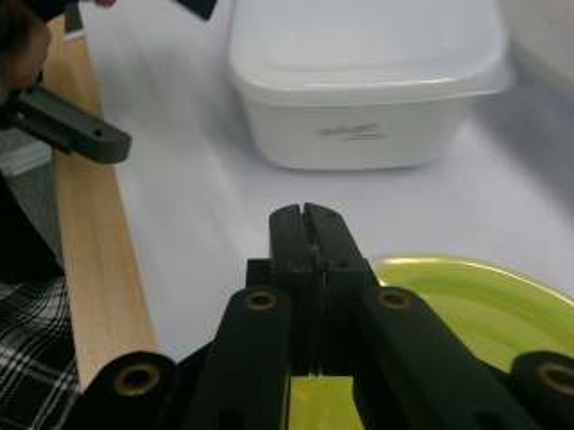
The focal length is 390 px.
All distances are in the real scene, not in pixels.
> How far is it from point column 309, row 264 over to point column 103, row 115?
8.6 inches.
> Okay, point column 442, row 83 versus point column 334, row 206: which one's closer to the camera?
Point column 442, row 83.
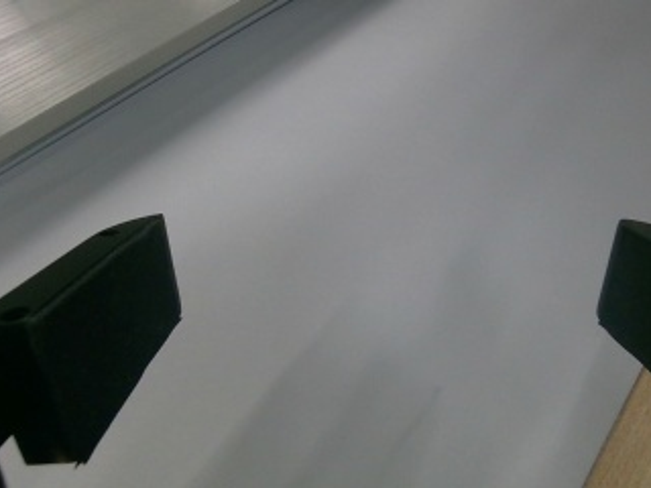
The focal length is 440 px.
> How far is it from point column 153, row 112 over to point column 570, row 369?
8.0 inches.
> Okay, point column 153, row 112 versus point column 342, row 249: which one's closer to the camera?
Point column 342, row 249.
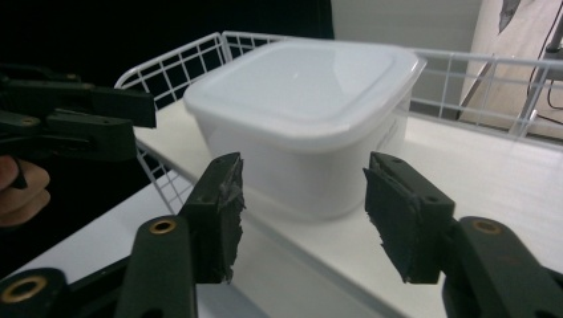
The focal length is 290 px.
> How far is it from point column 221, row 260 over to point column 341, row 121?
3.2 inches.
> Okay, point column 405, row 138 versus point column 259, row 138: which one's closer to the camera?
Point column 259, row 138.
